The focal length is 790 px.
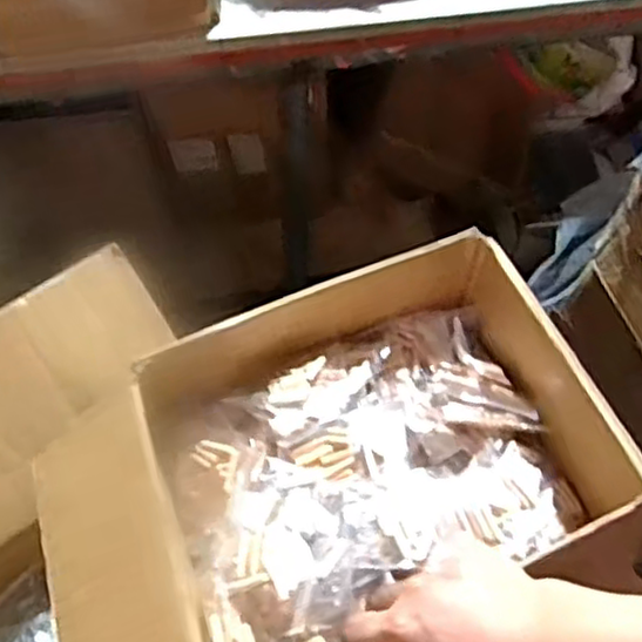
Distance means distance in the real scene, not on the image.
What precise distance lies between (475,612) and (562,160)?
1058 mm

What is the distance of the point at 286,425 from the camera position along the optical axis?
2.034ft

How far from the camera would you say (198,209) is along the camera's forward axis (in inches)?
57.10

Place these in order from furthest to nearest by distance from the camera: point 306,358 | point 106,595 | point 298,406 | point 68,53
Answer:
point 68,53 > point 306,358 > point 298,406 > point 106,595

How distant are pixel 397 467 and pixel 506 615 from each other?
0.448 feet

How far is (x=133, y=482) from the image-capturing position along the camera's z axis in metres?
0.56

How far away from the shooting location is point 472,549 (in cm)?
52.3

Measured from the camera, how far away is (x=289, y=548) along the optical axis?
1.826ft

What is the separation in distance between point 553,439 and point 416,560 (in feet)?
0.69

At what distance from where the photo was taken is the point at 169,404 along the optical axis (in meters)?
0.71

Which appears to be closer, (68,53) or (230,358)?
(230,358)

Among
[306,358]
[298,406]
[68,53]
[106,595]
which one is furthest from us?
[68,53]

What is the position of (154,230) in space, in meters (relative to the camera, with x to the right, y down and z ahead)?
(-0.299, -0.167, 1.429)

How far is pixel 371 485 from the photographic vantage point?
0.58m

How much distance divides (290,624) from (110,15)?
651 mm

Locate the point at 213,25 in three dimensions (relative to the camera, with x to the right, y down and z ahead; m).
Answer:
(-0.125, -0.343, 0.879)

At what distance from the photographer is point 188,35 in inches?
35.13

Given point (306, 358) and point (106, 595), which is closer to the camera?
point (106, 595)

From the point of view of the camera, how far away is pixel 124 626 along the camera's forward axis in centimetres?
54.4

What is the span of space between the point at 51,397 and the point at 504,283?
0.38m

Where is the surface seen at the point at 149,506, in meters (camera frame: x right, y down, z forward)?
(-0.112, 0.119, 0.552)

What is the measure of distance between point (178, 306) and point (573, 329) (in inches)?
29.52
